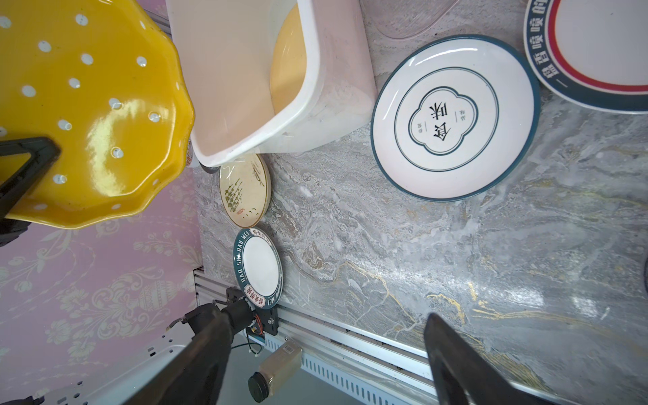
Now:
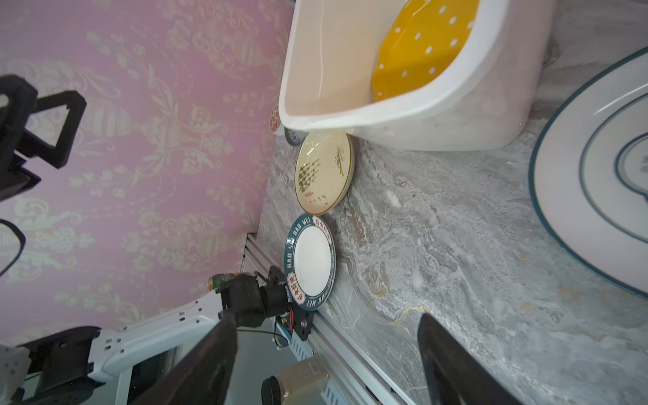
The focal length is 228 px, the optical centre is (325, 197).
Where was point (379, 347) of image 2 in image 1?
[329, 305]
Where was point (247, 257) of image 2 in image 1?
[200, 293]
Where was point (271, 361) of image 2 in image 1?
[251, 366]
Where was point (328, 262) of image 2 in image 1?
[274, 260]
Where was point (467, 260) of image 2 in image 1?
[361, 216]
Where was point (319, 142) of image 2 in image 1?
[234, 165]
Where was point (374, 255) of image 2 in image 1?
[306, 240]
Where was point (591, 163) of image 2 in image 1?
[399, 133]
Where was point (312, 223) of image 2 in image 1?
[251, 235]
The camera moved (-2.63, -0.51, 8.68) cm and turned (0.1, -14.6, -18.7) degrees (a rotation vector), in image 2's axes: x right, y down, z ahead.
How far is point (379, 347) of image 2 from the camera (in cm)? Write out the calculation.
Match in image 1: (329, 305)
Lens distortion: small, but non-square pixels can throw off triangulation
Estimated depth: about 33.5 cm
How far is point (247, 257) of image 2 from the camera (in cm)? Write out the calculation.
Match in image 1: (200, 293)
Lens distortion: small
With the camera's turn undone = (200, 293) rotated by (-0.1, 14.6, 18.7) degrees = (246, 252)
Parallax in y = 252 - 257 = -5 px, too small to triangulate
Estimated depth: about 75.3 cm
